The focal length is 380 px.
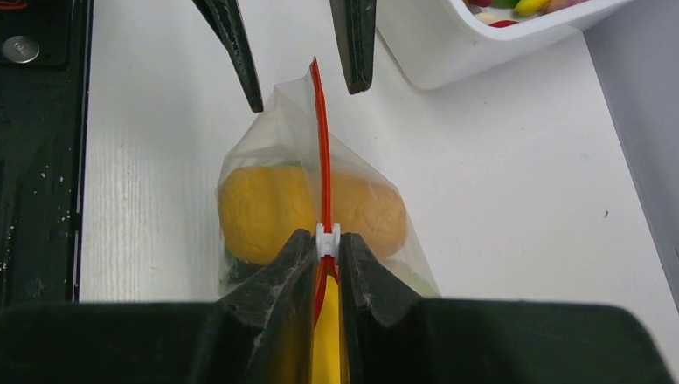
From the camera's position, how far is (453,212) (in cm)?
44.8

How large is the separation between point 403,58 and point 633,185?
0.391 m

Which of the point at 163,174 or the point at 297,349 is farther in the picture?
the point at 163,174

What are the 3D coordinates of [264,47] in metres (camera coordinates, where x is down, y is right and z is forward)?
(-0.169, -0.088, 0.439)

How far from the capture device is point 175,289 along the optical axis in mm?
342

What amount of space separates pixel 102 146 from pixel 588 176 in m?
0.601

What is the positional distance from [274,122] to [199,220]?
0.129 metres

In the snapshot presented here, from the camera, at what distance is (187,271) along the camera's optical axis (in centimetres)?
34.9

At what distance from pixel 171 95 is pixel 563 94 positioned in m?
0.535

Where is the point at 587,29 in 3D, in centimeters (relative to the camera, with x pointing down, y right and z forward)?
(-26.2, 39.9, 60.5)

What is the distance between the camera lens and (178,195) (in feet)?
1.202

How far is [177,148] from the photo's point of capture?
14.90 inches

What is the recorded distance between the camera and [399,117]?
465mm

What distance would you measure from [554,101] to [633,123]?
141 mm

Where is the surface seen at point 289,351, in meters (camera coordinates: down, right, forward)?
(0.031, -0.010, 0.072)

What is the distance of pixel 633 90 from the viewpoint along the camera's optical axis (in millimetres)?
575

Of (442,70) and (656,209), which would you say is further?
(656,209)

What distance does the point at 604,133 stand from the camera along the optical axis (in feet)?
1.833

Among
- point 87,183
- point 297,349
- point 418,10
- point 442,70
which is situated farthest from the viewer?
point 442,70

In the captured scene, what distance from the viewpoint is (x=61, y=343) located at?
3.1cm

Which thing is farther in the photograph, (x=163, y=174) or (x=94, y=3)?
(x=94, y=3)

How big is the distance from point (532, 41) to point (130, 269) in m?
0.503

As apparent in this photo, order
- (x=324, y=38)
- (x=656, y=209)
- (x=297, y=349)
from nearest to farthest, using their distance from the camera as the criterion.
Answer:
1. (x=297, y=349)
2. (x=324, y=38)
3. (x=656, y=209)
